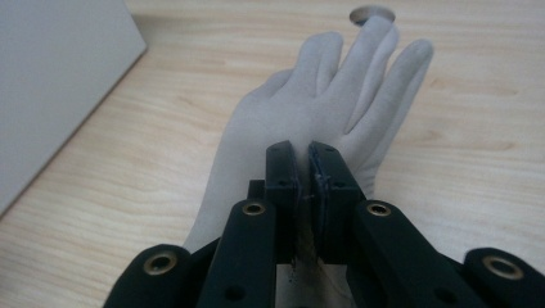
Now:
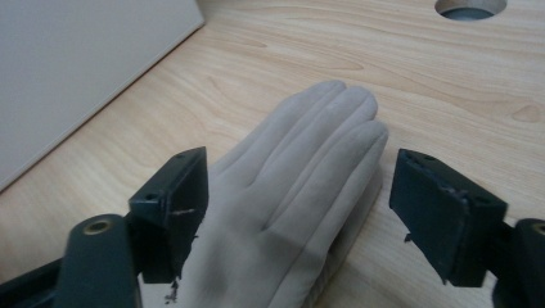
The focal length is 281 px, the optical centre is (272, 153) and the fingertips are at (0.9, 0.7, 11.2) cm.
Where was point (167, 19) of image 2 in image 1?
[115, 48]
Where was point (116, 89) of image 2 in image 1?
[73, 125]
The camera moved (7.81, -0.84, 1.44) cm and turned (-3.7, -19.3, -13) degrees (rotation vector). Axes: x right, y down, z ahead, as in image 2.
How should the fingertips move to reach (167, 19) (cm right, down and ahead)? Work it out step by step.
Match in image 1: (115, 48)
Lens distortion: small
Without the rotation = (115, 48) rotated by (3.7, 19.3, 13) degrees = (246, 19)
Disparity in x = 246 - 167 = 79 px
Pixels from centre = 246 - 272 = -26 px
Depth = (focal length · move right - pixels from centre · move ahead) / disparity = (281 · 7.81 - (-26) · 1.44) / 79 = (2194.61 - (-37.44)) / 79 = 2232.05 / 79 = 28.3 cm
Right of the camera ≈ -10.6 cm
Down from the camera ≈ -13.6 cm
Offset = (right, down, depth) - fingertips = (-10.6, -13.6, 28.3) - (0.9, 0.7, 11.2) = (-11.5, -14.3, 17.1) cm
Would the fingertips close on that exact spot? no
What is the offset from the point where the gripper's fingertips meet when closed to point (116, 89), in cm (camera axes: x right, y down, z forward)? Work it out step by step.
Match in image 1: (73, 125)
Lens distortion: small
Without the rotation = (73, 125) rotated by (3.7, 19.3, 13) degrees = (200, 84)
Disparity in x = 200 - 116 = 84 px
Pixels from centre = 200 - 272 = -72 px
Depth = (focal length · move right - pixels from centre · move ahead) / disparity = (281 · 7.81 - (-72) · 1.44) / 84 = (2194.61 - (-103.68)) / 84 = 2298.29 / 84 = 27.4 cm
Right of the camera ≈ -15.4 cm
Down from the camera ≈ -6.3 cm
Offset = (right, down, depth) - fingertips = (-15.4, -6.3, 27.4) - (0.9, 0.7, 11.2) = (-16.3, -7.0, 16.2) cm
Would the fingertips close on that exact spot? no
